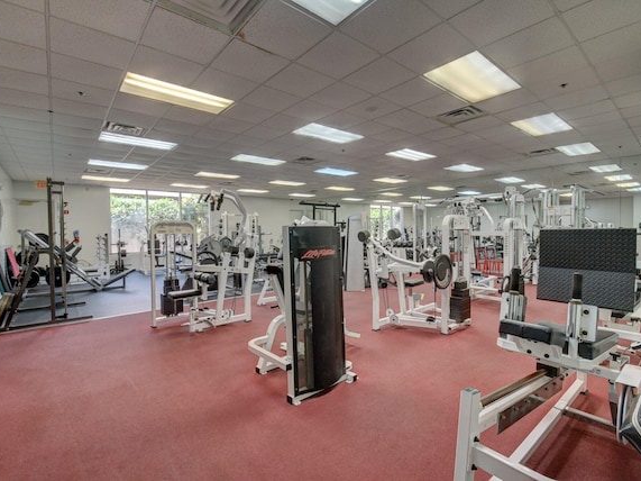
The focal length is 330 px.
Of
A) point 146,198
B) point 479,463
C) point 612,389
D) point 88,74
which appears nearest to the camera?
point 479,463

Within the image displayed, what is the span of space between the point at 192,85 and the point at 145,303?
431 centimetres

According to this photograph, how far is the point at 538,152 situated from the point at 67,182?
1217cm

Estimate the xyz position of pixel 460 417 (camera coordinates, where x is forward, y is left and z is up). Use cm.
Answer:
(136, -57, -72)

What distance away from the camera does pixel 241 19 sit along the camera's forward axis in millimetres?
2574

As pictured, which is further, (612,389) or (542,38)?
(542,38)

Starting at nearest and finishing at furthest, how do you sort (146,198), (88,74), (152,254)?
(88,74) → (152,254) → (146,198)

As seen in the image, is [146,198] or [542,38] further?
[146,198]

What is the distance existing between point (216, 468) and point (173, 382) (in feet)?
4.27

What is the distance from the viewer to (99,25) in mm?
2609

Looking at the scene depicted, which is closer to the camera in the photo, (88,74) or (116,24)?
(116,24)

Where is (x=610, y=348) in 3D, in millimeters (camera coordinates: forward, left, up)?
(1717, -1503, -561)

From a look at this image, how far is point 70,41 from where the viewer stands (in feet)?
9.20

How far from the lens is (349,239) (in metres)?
4.13

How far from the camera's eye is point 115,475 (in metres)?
1.84

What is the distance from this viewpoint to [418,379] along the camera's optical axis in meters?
2.93

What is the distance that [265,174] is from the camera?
8.81 metres

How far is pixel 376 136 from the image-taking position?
5.65 m

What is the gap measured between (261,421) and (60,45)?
11.4ft

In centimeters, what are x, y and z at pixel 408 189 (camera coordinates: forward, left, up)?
(1192, -314, 183)

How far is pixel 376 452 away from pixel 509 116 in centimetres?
470

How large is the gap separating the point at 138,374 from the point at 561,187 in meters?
12.5

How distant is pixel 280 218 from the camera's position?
564 inches
